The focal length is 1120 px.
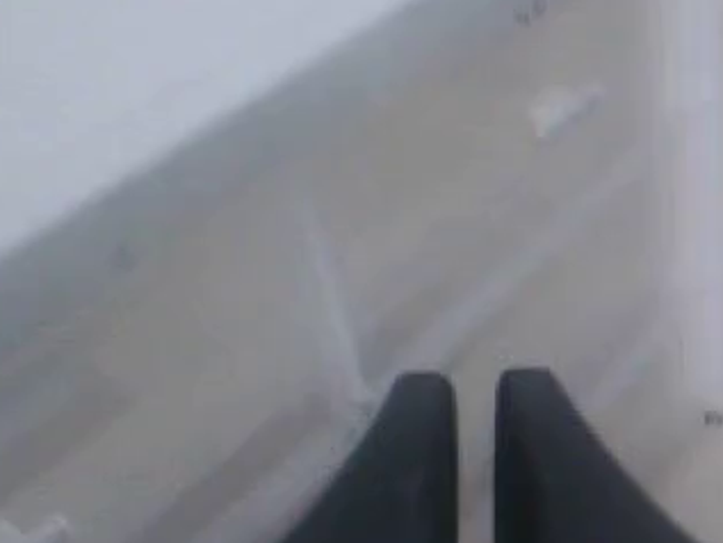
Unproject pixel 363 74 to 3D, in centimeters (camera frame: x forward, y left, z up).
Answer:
(23.5, 0.0, 4.2)

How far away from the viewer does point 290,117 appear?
8.82 inches

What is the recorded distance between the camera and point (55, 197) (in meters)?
0.202

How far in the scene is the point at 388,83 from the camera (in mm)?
241

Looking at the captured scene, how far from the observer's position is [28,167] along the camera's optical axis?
215 millimetres

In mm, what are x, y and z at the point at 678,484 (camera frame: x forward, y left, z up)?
(412, -117, -79)

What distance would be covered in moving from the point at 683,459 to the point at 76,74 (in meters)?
0.277

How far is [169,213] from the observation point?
0.212 meters

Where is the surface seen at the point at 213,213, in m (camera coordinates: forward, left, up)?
(0.218, 0.028, 0.011)

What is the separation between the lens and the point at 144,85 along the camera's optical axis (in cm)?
23.0

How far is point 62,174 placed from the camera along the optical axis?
0.209 meters

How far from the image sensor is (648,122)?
1.135 feet

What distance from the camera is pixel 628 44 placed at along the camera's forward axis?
1.063 ft
